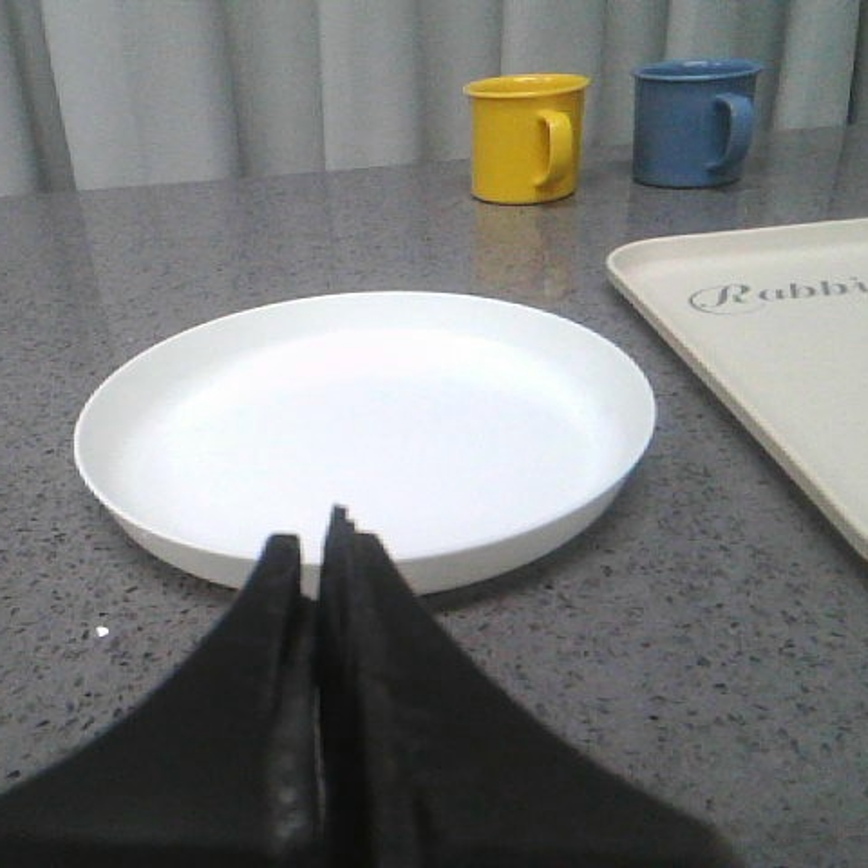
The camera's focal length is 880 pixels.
Tapping the yellow mug at (528, 136) on its left side as the camera sees it: will that move the yellow mug at (528, 136) away from the blue mug at (695, 122)? -> no
Poking the yellow mug at (528, 136) so it drifts toward the blue mug at (695, 122): right or left side, as the camera sees it? -> left
